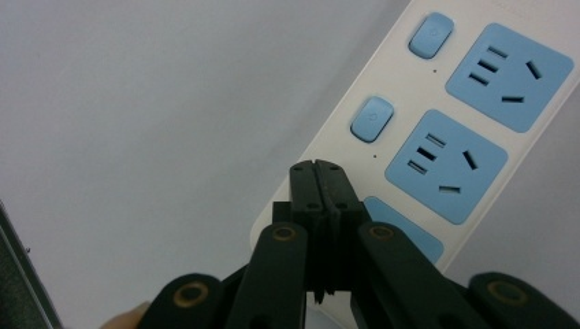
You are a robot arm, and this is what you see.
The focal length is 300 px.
Q1. If this image were shown on a transparent display and viewed from its front, is the strip to the right or left of the blue switch? Format: JSON
A1. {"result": "right"}

Q2. Should a rope on the strip be pulled leftwards to centre it in the frame? Format: JSON
A2. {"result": "yes"}

